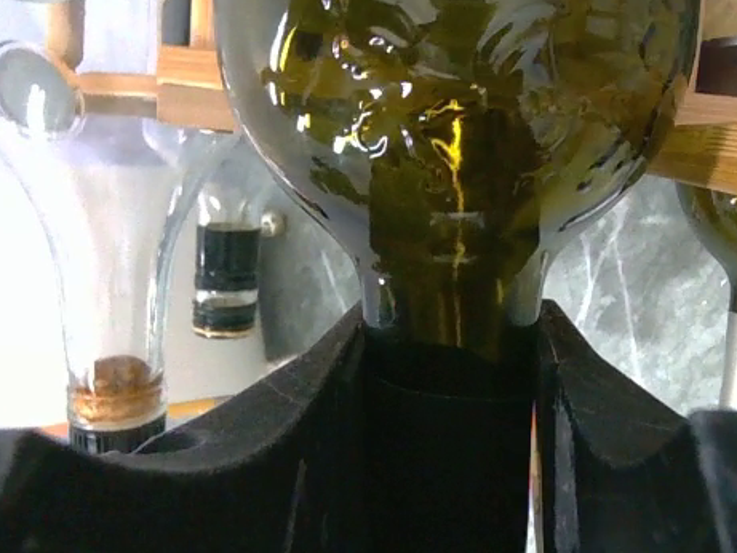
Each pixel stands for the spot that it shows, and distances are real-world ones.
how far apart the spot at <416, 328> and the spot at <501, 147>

about 3.4 centimeters

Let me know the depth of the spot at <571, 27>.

about 8.9 centimeters

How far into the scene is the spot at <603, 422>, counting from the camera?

about 7.7 centimeters

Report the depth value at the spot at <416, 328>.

about 11.3 centimeters

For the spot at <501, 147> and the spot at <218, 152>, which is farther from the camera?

the spot at <218, 152>

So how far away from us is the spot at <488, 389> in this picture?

about 11.3 centimeters

